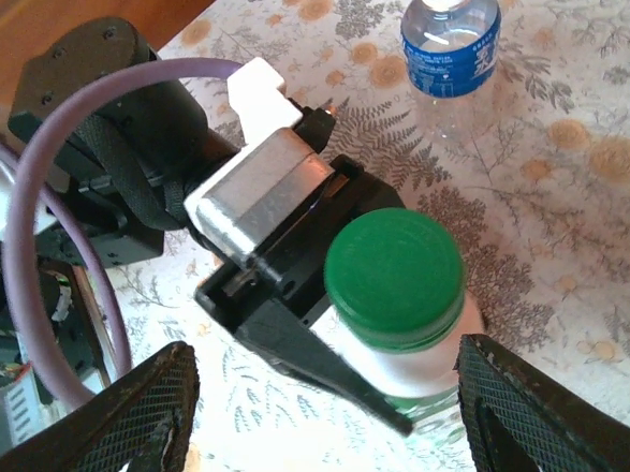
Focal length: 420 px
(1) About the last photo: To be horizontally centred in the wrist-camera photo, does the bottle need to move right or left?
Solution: left
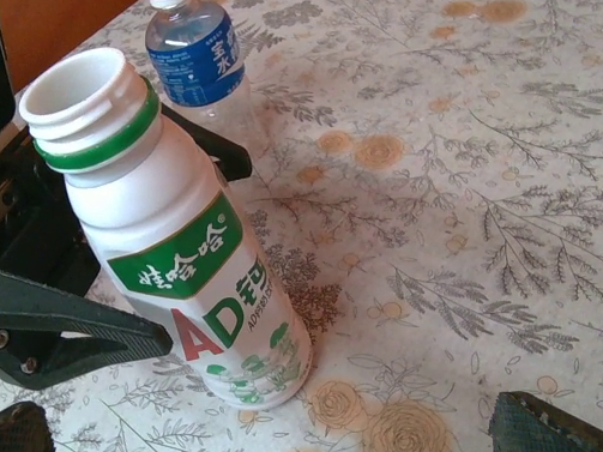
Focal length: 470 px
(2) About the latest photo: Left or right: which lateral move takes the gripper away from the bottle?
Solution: right
